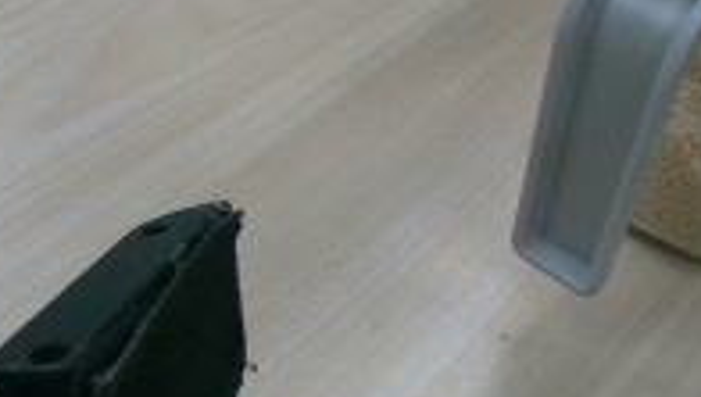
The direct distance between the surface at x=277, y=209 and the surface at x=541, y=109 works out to 9.0 cm.
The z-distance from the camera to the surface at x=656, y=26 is 11.8 cm.
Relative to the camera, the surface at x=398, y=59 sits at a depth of 24.2 cm.
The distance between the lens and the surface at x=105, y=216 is 21.0 cm.
